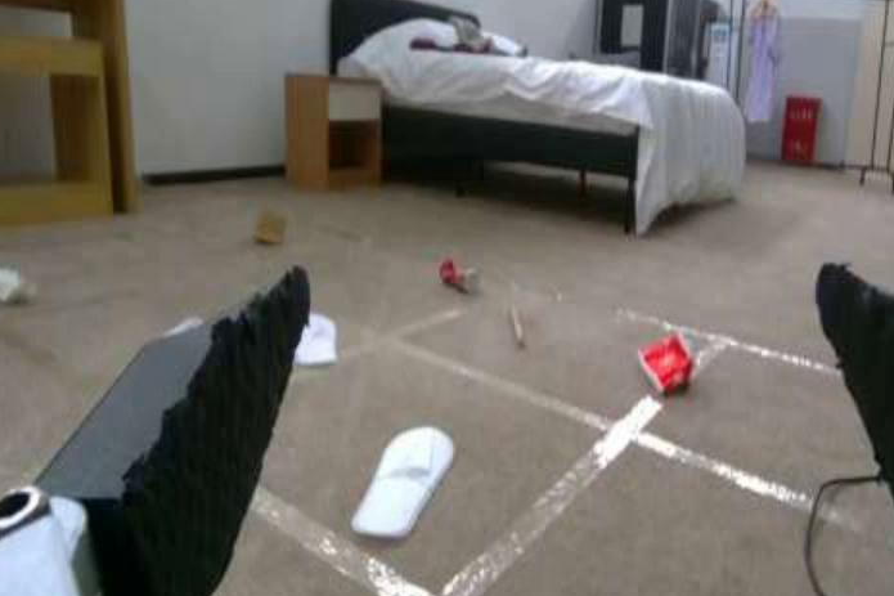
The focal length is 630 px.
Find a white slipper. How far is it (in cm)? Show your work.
Position in the image: (418, 456)
Endpoints: (377, 471), (430, 497)
Span in the image = √((430 − 377)² + (497 − 471)²) = 59 px
Actual span ≈ 9.4 cm
Distance = focal length × actual span ÷ span in the image = 630 × 9.4 ÷ 59 = 100.4 cm
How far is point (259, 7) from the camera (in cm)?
328.8
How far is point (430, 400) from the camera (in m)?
1.210
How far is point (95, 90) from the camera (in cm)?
230.9
